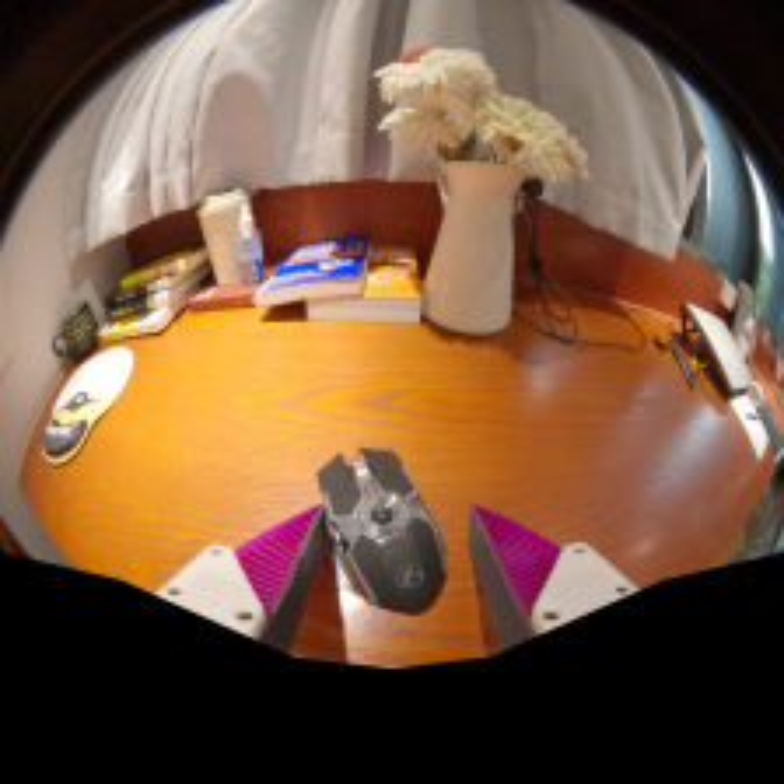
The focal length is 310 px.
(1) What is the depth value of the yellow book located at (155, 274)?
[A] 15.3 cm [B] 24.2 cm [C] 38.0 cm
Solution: [C] 38.0 cm
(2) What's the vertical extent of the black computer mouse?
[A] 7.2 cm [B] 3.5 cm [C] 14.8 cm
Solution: [B] 3.5 cm
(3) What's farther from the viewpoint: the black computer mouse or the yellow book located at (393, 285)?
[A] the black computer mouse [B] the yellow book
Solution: [B] the yellow book
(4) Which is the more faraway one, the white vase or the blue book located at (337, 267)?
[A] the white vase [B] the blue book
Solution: [B] the blue book
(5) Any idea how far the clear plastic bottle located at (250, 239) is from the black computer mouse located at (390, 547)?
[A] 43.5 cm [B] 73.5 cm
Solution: [A] 43.5 cm
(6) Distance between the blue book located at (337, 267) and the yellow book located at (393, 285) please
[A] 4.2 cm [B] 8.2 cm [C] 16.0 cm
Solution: [B] 8.2 cm
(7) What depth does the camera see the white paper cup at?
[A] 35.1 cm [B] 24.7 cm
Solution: [A] 35.1 cm
